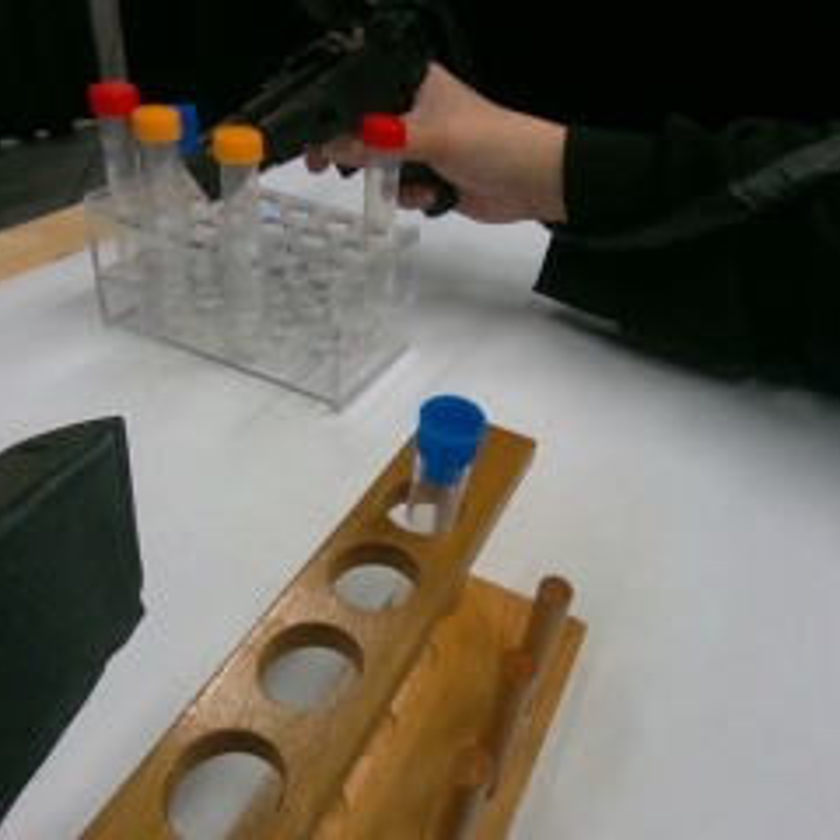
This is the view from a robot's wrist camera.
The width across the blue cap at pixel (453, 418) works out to 1.5 centimeters.
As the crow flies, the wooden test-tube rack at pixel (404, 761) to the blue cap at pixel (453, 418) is 10.9 centimeters.
